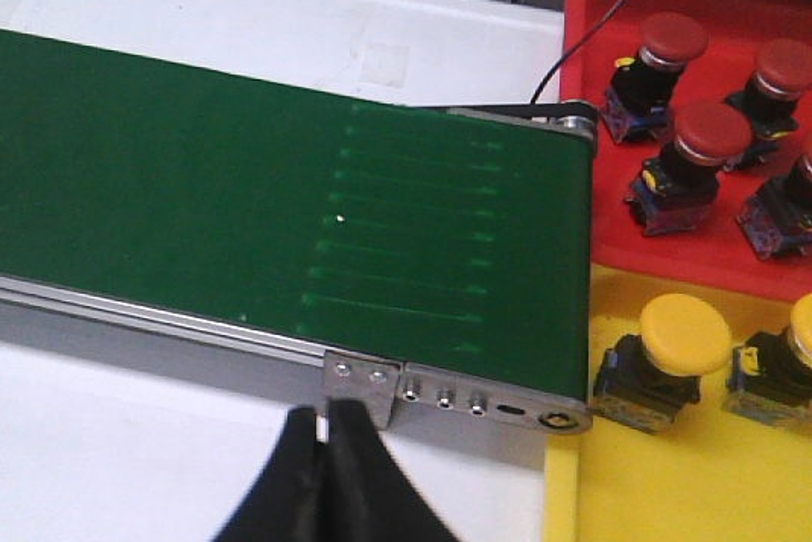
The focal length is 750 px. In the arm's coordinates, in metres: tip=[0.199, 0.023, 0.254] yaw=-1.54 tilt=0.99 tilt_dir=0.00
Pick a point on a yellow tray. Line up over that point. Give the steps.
Yellow tray: pixel (660, 521)
Going straight down, the gripper lands: below the picture
Offset right in the picture ~ 0.157 m
Offset up in the picture ~ 0.063 m
Picture right, in the arm's axes = (cos(yaw), sin(yaw)) = (cos(-1.54), sin(-1.54)) = (0.031, -1.000)
Picture up, in the arm's axes = (-sin(yaw), cos(yaw)) = (1.000, 0.031)
Move = offset right * picture right + offset up * picture up = 0.157 * (0.031, -1.000) + 0.063 * (1.000, 0.031) = (0.068, -0.155) m
Target = tip + move = (0.199, 0.023) + (0.068, -0.155) = (0.267, -0.132) m
Distance to move = sqrt(0.068**2 + (-0.155)**2) = 0.169 m
Lined up already (within 0.02 m)? 0.169 >= 0.02, so no
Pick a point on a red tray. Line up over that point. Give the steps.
Red tray: pixel (691, 236)
Going straight down, the gripper lands: below the picture
Offset right in the picture ~ 0.217 m
Offset up in the picture ~ 0.223 m
Picture right, in the arm's axes = (cos(yaw), sin(yaw)) = (cos(-1.54), sin(-1.54)) = (0.031, -1.000)
Picture up, in the arm's axes = (-sin(yaw), cos(yaw)) = (1.000, 0.031)
Move = offset right * picture right + offset up * picture up = 0.217 * (0.031, -1.000) + 0.223 * (1.000, 0.031) = (0.230, -0.210) m
Target = tip + move = (0.199, 0.023) + (0.230, -0.210) = (0.429, -0.187) m
Distance to move = sqrt(0.230**2 + (-0.210)**2) = 0.311 m
Lined up already (within 0.02 m)? 0.311 >= 0.02, so no
